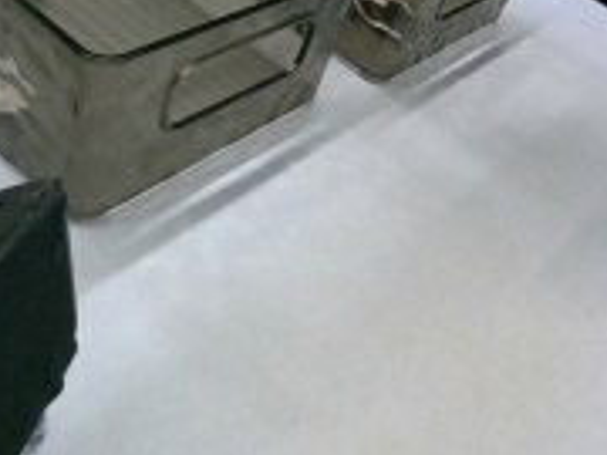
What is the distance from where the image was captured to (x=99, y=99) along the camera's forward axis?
0.225m

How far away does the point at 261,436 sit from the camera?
23.2cm

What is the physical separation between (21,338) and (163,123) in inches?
7.38

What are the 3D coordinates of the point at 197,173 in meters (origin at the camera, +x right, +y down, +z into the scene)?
(-0.044, -0.023, 0.302)

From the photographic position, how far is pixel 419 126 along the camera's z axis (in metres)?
0.371

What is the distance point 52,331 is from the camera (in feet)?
0.295

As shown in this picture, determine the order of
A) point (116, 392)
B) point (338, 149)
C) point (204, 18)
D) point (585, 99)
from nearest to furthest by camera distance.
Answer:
point (116, 392)
point (338, 149)
point (204, 18)
point (585, 99)

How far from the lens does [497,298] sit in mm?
303

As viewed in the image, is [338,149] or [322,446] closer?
[322,446]

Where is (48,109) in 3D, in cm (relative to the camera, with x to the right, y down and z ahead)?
(-8.5, -4.0, 23.9)

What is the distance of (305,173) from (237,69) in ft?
0.230

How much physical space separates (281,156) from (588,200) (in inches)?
6.31

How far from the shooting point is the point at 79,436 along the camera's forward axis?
0.707ft

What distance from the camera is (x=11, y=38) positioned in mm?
234

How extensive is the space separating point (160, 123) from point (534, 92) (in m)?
0.256

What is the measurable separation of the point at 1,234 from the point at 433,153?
11.77 inches

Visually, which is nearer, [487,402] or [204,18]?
[487,402]

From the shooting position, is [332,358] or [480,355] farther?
[480,355]

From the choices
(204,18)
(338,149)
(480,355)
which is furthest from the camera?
(204,18)

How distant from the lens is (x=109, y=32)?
34.8 cm

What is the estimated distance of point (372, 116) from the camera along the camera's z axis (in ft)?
1.200

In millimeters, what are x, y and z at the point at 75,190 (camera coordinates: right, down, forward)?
(-81, -14, 258)

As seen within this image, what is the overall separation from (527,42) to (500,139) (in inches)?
4.93
